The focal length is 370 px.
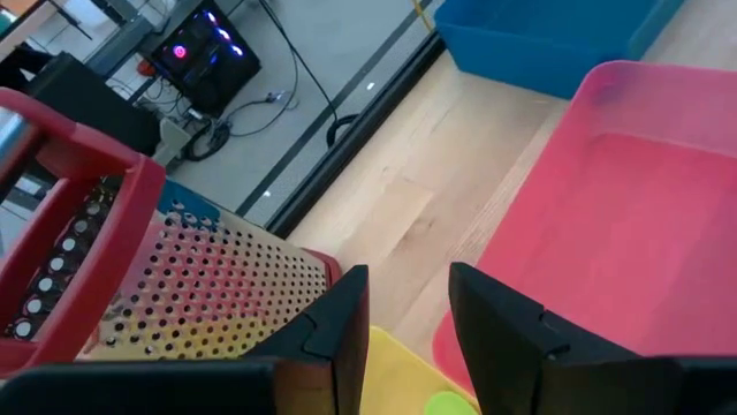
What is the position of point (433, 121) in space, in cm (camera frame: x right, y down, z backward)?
(6.7, -9.7, -40.2)

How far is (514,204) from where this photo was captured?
0.829 ft

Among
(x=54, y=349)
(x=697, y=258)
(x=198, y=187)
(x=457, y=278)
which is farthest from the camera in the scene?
(x=198, y=187)

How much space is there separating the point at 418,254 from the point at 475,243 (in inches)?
1.95

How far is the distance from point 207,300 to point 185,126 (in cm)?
245.9

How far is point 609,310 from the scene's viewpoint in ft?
0.825

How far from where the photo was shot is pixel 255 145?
2.005m

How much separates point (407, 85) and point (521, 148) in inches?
6.33

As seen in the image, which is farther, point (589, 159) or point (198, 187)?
point (198, 187)

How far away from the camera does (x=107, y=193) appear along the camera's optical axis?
202 millimetres

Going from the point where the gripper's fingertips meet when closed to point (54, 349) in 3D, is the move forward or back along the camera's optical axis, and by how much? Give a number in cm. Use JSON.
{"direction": "forward", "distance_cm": 4.8}

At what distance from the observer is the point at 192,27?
212.2 cm

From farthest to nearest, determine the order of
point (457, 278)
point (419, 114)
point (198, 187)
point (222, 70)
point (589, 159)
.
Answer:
point (222, 70), point (198, 187), point (419, 114), point (589, 159), point (457, 278)

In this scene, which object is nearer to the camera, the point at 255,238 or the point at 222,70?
the point at 255,238

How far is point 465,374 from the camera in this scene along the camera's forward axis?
26.2cm

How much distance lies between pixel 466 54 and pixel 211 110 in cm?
226.9

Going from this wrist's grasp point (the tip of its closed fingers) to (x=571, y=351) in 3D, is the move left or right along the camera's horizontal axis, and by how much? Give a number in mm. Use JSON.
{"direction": "right", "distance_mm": 22}

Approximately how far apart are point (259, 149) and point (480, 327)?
6.612ft

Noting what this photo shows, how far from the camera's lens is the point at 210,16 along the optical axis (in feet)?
7.123

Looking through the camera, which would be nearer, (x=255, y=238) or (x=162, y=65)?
(x=255, y=238)

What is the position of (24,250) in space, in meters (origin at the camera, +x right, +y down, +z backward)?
(-0.167, 0.019, -0.177)

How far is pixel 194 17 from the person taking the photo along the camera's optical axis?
2.109 metres

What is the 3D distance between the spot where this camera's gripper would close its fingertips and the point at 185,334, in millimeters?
162

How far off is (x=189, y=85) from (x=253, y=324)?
233.6cm

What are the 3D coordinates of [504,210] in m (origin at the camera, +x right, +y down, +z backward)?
(0.114, -0.001, -0.319)

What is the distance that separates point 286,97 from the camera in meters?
2.118

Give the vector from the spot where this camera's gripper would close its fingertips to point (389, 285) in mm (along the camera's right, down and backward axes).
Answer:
(6, 45, -216)
